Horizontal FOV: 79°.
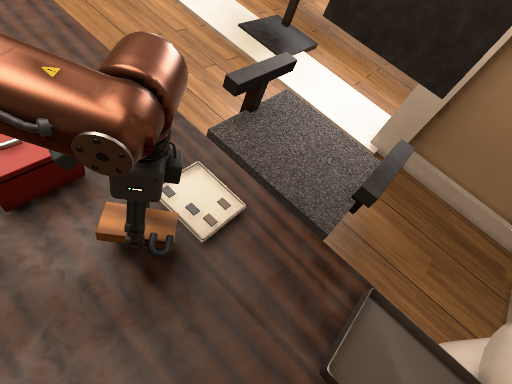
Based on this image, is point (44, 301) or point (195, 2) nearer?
point (44, 301)

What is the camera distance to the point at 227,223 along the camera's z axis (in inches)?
25.21

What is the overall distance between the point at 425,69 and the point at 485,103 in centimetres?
113.2

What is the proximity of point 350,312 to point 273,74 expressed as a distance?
87.1cm

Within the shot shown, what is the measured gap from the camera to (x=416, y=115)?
200.5 cm

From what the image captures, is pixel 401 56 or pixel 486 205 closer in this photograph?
pixel 401 56

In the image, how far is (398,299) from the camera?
1.59 metres

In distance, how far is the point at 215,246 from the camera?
0.60 m

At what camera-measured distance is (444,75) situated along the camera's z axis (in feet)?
3.29

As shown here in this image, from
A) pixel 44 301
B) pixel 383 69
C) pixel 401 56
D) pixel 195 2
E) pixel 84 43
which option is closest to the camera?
pixel 44 301

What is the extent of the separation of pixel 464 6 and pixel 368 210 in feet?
3.96

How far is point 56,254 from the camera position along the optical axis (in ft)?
1.66

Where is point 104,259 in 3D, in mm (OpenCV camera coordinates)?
(-255, 113, 524)

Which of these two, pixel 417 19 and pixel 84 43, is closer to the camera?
pixel 84 43

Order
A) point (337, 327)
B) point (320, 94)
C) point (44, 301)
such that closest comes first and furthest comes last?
1. point (44, 301)
2. point (337, 327)
3. point (320, 94)

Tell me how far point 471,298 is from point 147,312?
6.271 ft

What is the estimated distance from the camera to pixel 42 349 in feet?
1.41

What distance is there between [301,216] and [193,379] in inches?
25.85

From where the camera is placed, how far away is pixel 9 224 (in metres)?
0.51

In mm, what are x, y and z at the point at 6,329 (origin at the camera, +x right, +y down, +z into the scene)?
(-344, 190, 430)

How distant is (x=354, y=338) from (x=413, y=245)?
4.869 feet

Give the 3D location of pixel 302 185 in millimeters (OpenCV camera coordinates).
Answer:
(164, -23, 1101)

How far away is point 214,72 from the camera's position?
2.25m
